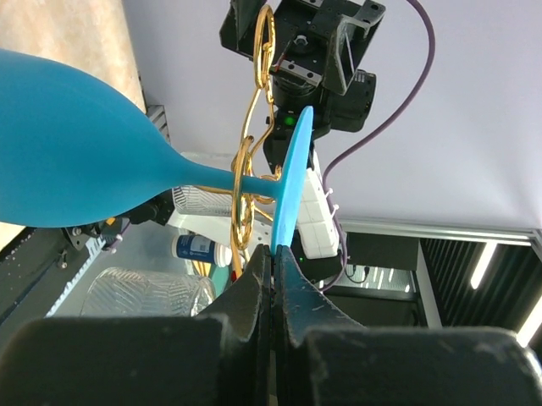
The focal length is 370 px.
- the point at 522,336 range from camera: 263.6 cm.
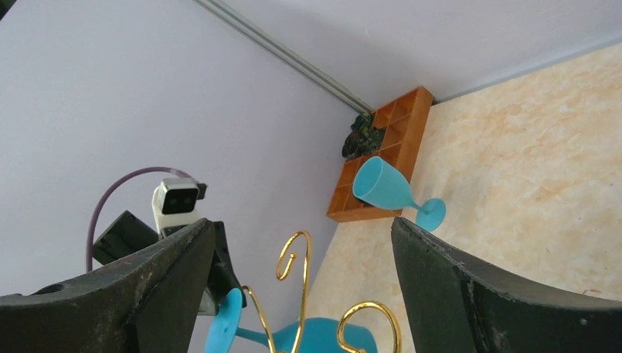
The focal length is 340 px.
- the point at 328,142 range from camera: 101.5 cm.
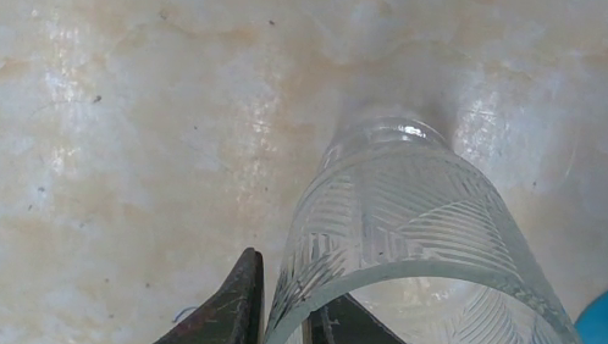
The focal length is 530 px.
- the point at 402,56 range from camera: 20.4 cm.
